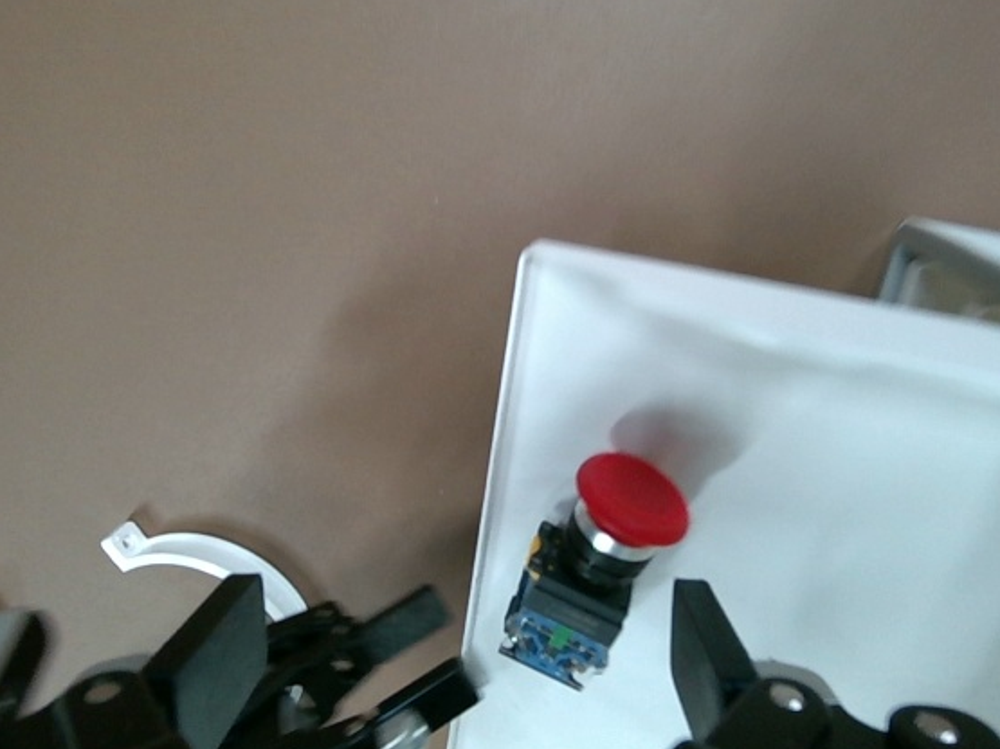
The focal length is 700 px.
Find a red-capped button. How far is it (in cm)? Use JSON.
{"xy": [636, 506], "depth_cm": 20.7}
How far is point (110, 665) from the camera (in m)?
0.535
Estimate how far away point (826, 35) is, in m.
0.311
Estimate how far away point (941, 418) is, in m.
0.184
